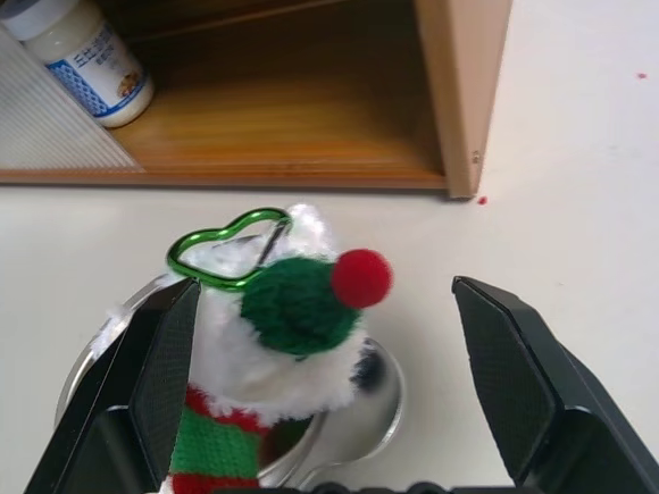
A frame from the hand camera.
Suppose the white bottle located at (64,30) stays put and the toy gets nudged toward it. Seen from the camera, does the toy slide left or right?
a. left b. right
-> a.
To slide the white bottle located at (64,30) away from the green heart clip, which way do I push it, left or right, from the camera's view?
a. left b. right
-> a.
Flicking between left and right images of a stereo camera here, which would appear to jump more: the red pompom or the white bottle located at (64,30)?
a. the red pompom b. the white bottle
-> a.
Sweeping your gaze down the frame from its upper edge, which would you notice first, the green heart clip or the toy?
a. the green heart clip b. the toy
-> a.
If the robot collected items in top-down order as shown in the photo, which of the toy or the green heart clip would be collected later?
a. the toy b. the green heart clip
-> a.
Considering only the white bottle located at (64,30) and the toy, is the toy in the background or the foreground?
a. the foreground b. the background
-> a.
